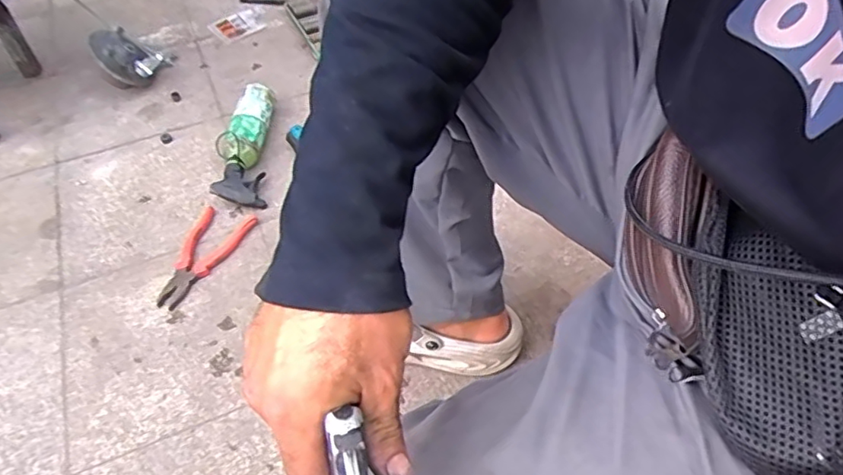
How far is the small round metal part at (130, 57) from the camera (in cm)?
115.1
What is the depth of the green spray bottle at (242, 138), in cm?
101.2
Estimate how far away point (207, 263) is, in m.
0.87
